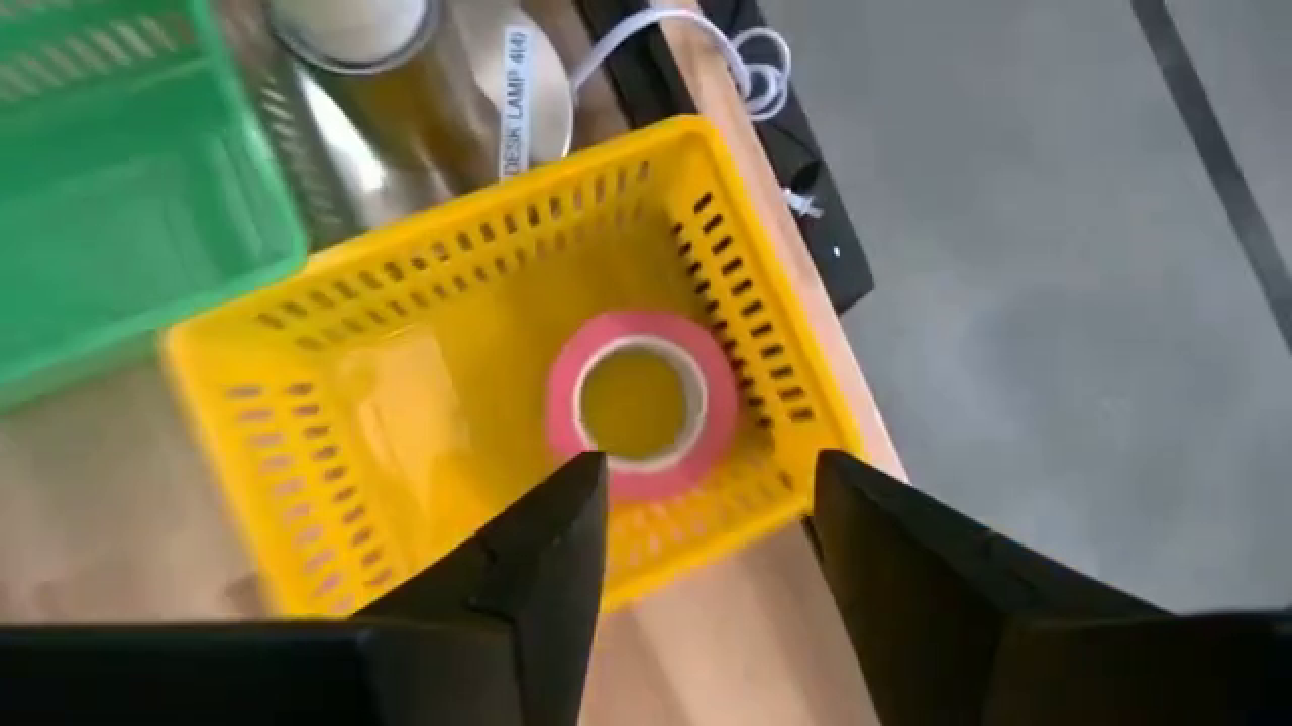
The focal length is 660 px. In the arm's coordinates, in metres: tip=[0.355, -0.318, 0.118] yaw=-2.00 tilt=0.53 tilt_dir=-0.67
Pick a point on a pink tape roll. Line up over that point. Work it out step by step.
Pink tape roll: at (657, 476)
Where the gripper would land: (655, 471)
Gap right in the picture ≈ 0.001 m
Gap up in the picture ≈ -0.002 m
Picture right, in the arm's axes = (cos(yaw), sin(yaw)) = (cos(-2.00), sin(-2.00)) = (-0.416, -0.909)
Picture up, in the arm's axes = (-sin(yaw), cos(yaw)) = (0.909, -0.416)
Move = gap right × picture right + gap up × picture up = 0.001 × (-0.416, -0.909) + (-0.002) × (0.909, -0.416) = (-0.002, 0.000) m
New position = tip + move = (0.355, -0.318) + (-0.002, 0.000) = (0.353, -0.318) m
Distance to move = √((-0.002)² + 0.000²) = 0.002 m
Lined up before the move (within 0.02 m)? 0.002 < 0.02, so yes
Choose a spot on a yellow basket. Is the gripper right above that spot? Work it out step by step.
Yellow basket: at (360, 376)
Where the gripper would land: (655, 471)
Gap right in the picture ≈ -0.094 m
Gap up in the picture ≈ 0.030 m
Picture right, in the arm's axes = (cos(yaw), sin(yaw)) = (cos(-2.00), sin(-2.00)) = (-0.416, -0.909)
Picture up, in the arm's axes = (-sin(yaw), cos(yaw)) = (0.909, -0.416)
Move = gap right × picture right + gap up × picture up = -0.094 × (-0.416, -0.909) + 0.030 × (0.909, -0.416) = (0.066, 0.073) m
New position = tip + move = (0.355, -0.318) + (0.066, 0.073) = (0.421, -0.245) m
Distance to move = √(0.066² + 0.073²) = 0.098 m
Lined up (within 0.02 m)? 0.098 ≥ 0.02, so no
